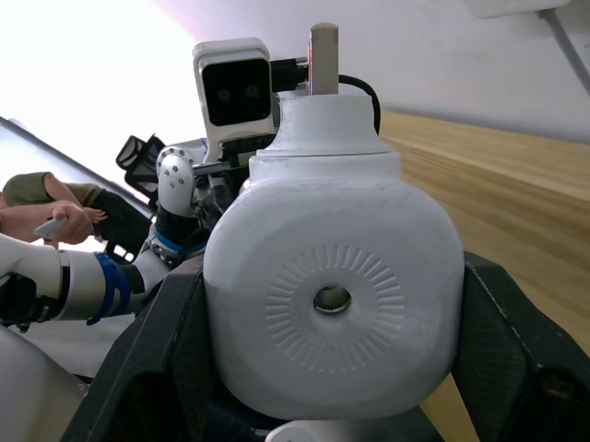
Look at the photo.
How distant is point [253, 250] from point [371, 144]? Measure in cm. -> 3.5
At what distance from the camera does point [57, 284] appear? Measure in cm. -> 30.2
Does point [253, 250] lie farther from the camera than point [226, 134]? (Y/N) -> N
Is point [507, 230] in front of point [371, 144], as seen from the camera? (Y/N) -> N
